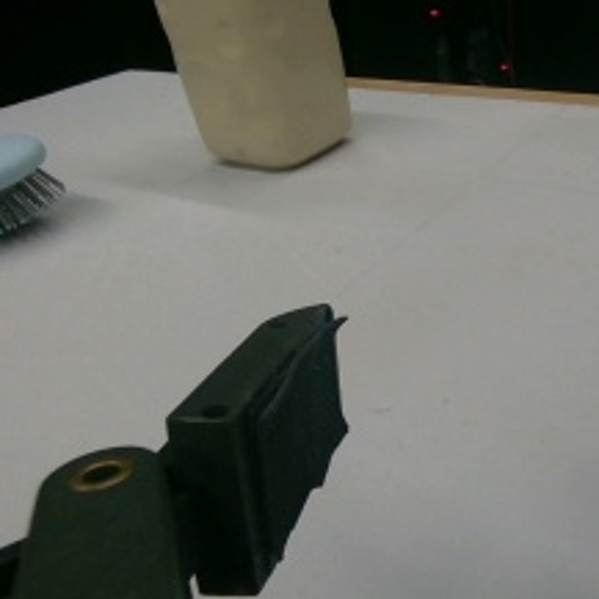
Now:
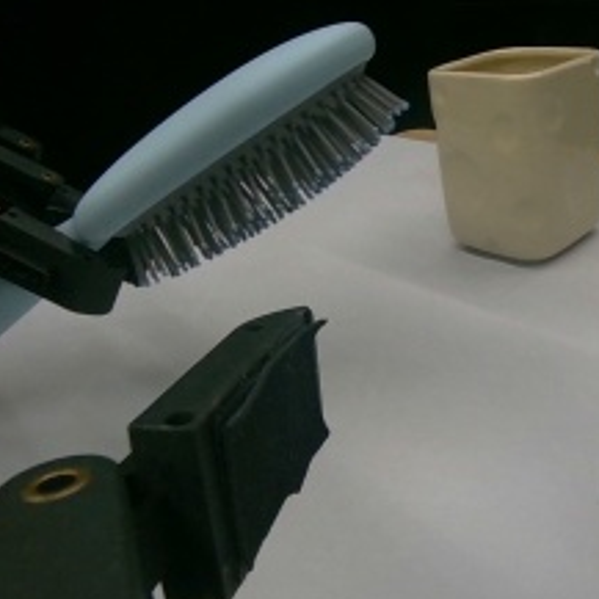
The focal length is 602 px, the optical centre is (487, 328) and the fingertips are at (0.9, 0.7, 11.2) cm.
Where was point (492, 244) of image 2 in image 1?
[242, 153]
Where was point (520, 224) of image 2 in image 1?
[263, 130]
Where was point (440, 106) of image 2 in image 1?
[166, 16]
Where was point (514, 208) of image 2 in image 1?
[253, 113]
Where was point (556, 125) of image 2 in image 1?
[278, 30]
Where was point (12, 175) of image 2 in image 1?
out of view
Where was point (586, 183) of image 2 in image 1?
[324, 90]
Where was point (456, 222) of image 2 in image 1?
[208, 136]
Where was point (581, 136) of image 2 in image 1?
[310, 44]
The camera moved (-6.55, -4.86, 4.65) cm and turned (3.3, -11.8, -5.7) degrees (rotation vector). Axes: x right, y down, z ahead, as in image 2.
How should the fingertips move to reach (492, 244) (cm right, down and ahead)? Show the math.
Match in image 1: (242, 153)
Lens distortion: small
With the camera's turn undone = (242, 153) rotated by (-3.3, 11.8, 5.7) degrees = (395, 183)
Shift in x = 395 - 492 = -97 px
Pixels from centre = 395 - 487 = -92 px
Depth = (focal length × move right - pixels from centre × move ahead) / shift = (602 × (-6.55) - (-92) × 4.65) / (-97) = (-3943.1 - (-427.8)) / (-97) = -3515.3 / (-97) = 36.2 cm
Right of the camera = (x - centre x) × depth / focal length = (492 - 487) × 36.2 / 602 = 0.3 cm
Down from the camera = (y - centre y) × depth / focal length = (244 - 328) × 36.2 / 602 = -5.1 cm
Offset = (right, down, depth) - fingertips = (0.3, -5.1, 36.2) - (0.9, 0.7, 11.2) = (-0.6, -5.8, 25.0) cm
Is that point where the fingertips would close? no
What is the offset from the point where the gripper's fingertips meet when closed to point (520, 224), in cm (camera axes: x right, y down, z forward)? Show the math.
Match in image 1: (263, 130)
Lens distortion: small
With the camera's turn undone = (263, 130) rotated by (-3.3, 11.8, 5.7) degrees = (416, 163)
Shift in x = 416 - 520 = -104 px
Pixels from centre = 416 - 487 = -71 px
Depth = (focal length × move right - pixels from centre × move ahead) / shift = (602 × (-6.55) - (-71) × 4.65) / (-104) = (-3943.1 - (-330.15)) / (-104) = -3612.95 / (-104) = 34.7 cm
Right of the camera = (x - centre x) × depth / focal length = (520 - 487) × 34.7 / 602 = 1.9 cm
Down from the camera = (y - centre y) × depth / focal length = (224 - 328) × 34.7 / 602 = -6.0 cm
Offset = (right, down, depth) - fingertips = (1.9, -6.0, 34.7) - (0.9, 0.7, 11.2) = (1.0, -6.7, 23.5) cm
Is that point where the fingertips would close? no
